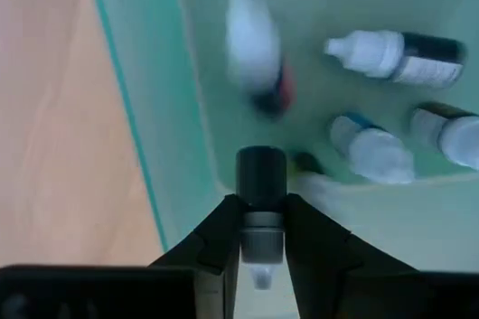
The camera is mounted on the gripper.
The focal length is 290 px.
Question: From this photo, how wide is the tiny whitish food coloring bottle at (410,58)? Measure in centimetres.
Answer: I'd estimate 1.6 cm.

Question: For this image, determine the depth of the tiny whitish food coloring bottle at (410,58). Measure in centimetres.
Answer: The tiny whitish food coloring bottle at (410,58) sits about 10.3 cm away.

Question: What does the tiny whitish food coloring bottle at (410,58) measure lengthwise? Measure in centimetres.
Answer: I make the tiny whitish food coloring bottle at (410,58) about 4.8 cm.

